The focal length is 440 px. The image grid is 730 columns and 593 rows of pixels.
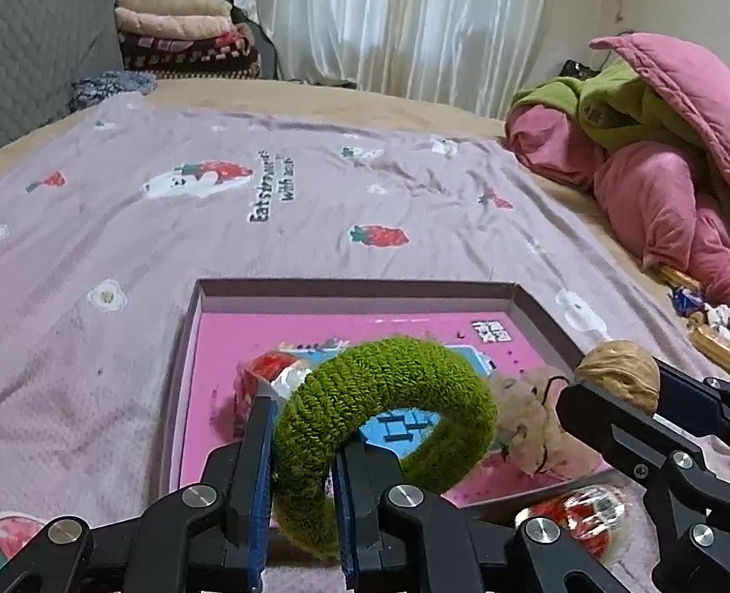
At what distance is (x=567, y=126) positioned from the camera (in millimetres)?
944

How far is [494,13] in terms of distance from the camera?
2.461 meters

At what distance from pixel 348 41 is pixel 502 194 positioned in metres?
2.234

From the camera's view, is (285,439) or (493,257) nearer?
(285,439)

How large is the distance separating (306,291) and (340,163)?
15.88 inches

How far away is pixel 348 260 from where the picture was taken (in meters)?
0.470

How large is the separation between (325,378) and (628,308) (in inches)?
20.21

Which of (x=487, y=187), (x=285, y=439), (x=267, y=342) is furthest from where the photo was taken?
(x=487, y=187)

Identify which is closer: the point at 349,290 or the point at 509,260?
the point at 349,290

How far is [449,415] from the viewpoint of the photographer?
11.6cm

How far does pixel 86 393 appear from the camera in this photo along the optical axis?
0.250 meters

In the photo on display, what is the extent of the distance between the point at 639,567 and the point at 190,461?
0.953 ft

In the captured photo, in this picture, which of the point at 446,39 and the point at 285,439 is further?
the point at 446,39

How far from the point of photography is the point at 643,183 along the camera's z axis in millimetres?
648

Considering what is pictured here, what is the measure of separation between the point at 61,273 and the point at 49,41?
3.353 feet

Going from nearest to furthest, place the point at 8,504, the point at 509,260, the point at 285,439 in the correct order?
the point at 285,439, the point at 8,504, the point at 509,260

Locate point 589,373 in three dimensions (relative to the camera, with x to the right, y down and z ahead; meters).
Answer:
(0.077, 0.026, 0.135)

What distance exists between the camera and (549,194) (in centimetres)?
84.1

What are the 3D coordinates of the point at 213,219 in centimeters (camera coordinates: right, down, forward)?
(-17.4, -9.0, 48.7)

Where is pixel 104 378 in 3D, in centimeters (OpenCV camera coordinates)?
(-17.8, 5.8, 26.4)

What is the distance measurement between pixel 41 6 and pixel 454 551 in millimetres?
1388

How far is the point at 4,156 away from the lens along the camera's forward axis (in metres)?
0.584

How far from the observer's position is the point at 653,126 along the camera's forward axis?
0.724 metres
